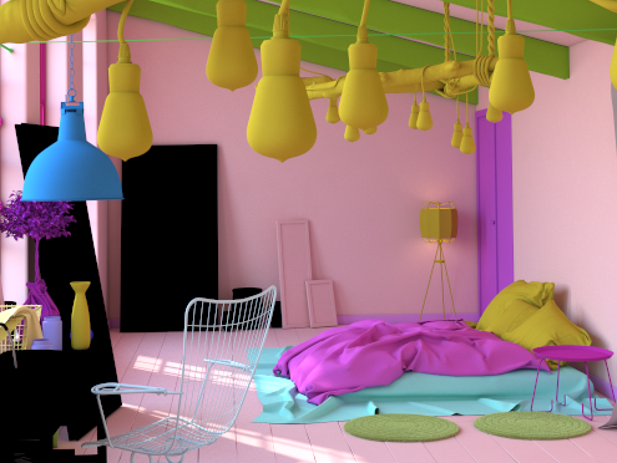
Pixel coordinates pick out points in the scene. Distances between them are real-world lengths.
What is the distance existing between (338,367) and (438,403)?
0.83m

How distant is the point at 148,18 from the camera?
1307 cm

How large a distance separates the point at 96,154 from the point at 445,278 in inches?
337

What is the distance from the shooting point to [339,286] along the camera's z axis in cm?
1353

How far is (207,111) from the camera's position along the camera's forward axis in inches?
524

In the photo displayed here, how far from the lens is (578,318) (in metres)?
9.82

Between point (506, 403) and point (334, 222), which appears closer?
point (506, 403)

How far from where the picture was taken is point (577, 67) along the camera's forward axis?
963 centimetres

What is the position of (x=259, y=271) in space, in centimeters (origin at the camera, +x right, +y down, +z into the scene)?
(-59, 48, 1344)

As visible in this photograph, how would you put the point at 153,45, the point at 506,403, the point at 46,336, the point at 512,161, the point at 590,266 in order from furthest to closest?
the point at 153,45 → the point at 512,161 → the point at 590,266 → the point at 506,403 → the point at 46,336

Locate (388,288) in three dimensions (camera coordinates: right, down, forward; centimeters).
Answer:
(96, 68, 1357)

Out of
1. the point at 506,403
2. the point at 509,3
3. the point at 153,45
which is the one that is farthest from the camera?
the point at 153,45

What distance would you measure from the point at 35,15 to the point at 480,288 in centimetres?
1185

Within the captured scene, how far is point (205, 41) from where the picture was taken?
1325cm

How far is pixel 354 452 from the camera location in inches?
289

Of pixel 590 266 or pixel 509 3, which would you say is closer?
pixel 509 3

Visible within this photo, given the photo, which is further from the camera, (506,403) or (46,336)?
(506,403)

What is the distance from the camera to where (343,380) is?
8.90 meters

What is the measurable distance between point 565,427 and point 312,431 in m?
1.76

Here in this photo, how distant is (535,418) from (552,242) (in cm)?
272

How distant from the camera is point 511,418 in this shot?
821cm

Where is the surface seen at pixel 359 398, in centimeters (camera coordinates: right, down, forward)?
(40, 133, 895)

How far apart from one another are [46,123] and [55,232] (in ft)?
12.2
